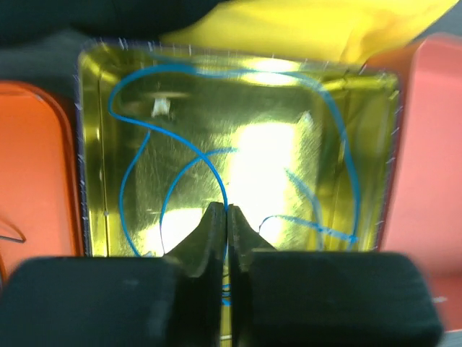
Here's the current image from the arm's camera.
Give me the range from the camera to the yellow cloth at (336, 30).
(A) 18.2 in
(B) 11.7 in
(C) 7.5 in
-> (C)
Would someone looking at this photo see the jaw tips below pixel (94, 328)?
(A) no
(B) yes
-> (A)
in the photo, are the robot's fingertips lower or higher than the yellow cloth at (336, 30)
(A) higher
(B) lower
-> (B)
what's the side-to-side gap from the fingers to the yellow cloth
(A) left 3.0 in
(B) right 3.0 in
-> (B)
